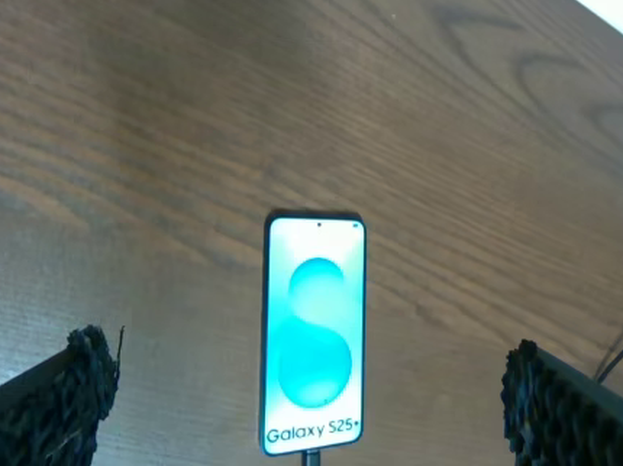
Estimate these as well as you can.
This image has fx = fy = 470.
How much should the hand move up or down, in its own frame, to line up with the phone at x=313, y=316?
down by 13.6 cm
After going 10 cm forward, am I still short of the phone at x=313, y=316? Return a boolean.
true
